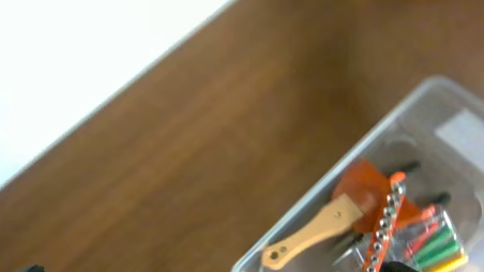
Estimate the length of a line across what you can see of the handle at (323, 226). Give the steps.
Physical span ≈ 12.6 cm
Edge pixels: (266, 267), (355, 204)
Span in pixels = sqrt((355 - 266)^2 + (267 - 204)^2) = 109 px
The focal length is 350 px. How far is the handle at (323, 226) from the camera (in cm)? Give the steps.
Depth = focal length * physical span / span in pixels = 350 * 12.6 / 109 = 40.5 cm
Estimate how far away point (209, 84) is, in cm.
50.1
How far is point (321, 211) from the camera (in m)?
0.41
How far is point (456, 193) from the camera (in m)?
0.43
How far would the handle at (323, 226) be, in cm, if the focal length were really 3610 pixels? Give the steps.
Depth = focal length * physical span / span in pixels = 3610 * 12.6 / 109 = 417.3 cm
